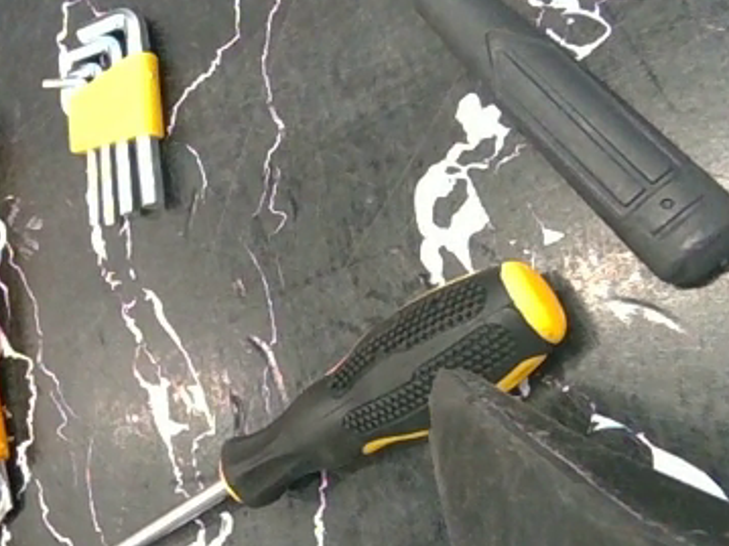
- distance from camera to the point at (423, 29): 21 cm
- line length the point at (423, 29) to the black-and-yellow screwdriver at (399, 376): 8 cm
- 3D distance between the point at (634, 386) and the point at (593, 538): 10 cm
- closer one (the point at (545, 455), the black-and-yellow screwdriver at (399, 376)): the point at (545, 455)
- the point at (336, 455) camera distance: 19 cm
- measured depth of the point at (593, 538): 9 cm
